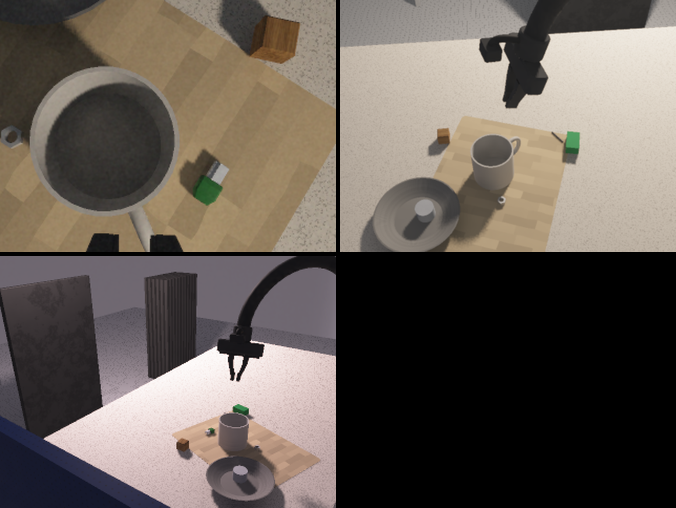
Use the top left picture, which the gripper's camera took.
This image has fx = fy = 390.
Prompt: What's the straight distance from the spot at pixel x=82, y=110 over to the cube at x=274, y=40?
Response: 16.2 cm

Prompt: How far away from the viewer does the spot at pixel x=187, y=34 sit?
Response: 33.5 cm

Prompt: What's nearer the camera in this picture, the plug at x=209, y=184 or the spot at pixel x=62, y=90?
Response: the spot at pixel x=62, y=90

